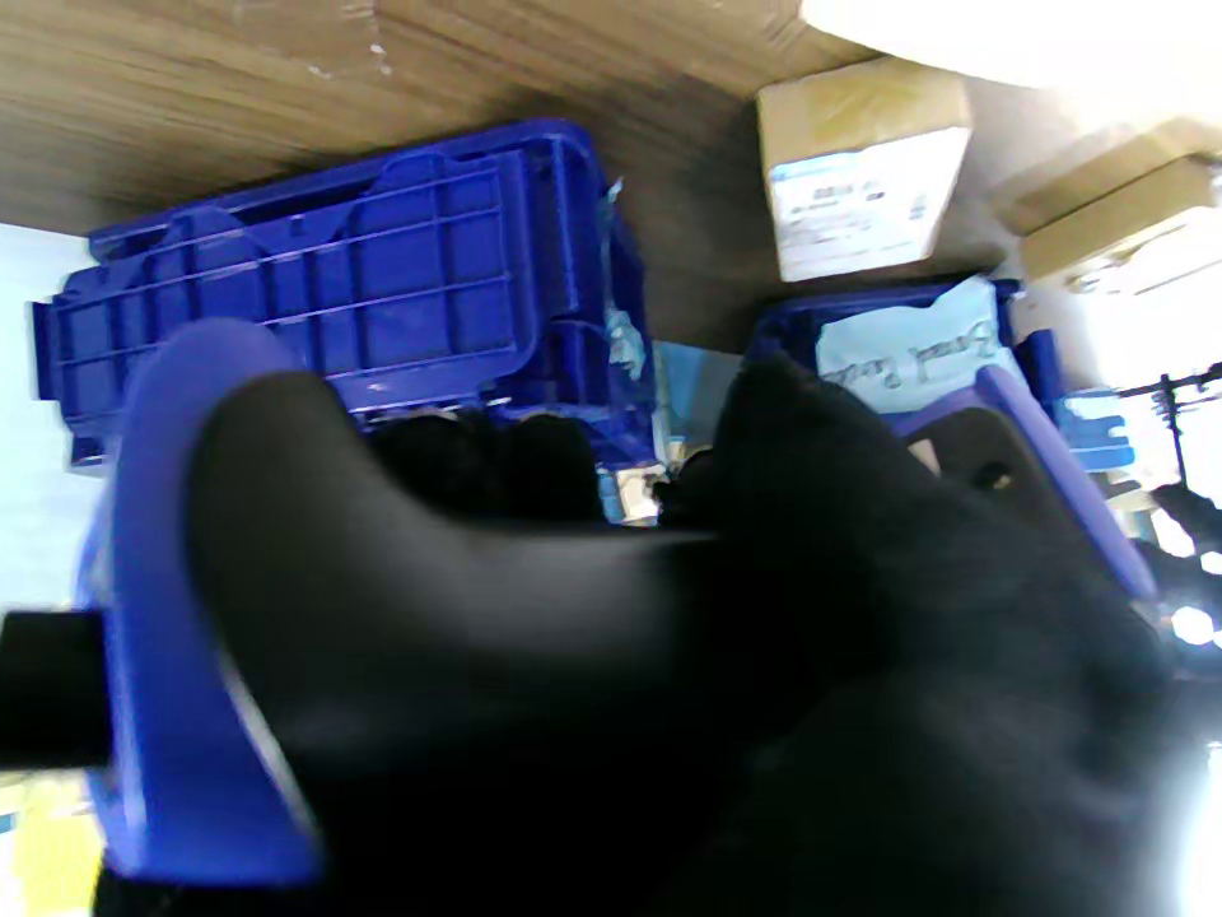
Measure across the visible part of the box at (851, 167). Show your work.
True size: about 8.2 cm
Opposite edges: (767, 182), (965, 148)
Size in the image = sqrt((965 - 767)^2 + (182 - 148)^2) = 201 px
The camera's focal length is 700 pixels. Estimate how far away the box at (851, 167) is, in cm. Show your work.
Distance from the camera = focal length * true size / size in the image = 700 * 8.2 / 201 = 28.6 cm
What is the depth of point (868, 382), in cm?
52.7
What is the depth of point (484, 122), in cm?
32.5
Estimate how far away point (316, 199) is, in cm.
32.9
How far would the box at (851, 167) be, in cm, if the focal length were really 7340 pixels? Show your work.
Distance from the camera = focal length * true size / size in the image = 7340 * 8.2 / 201 = 299.4 cm
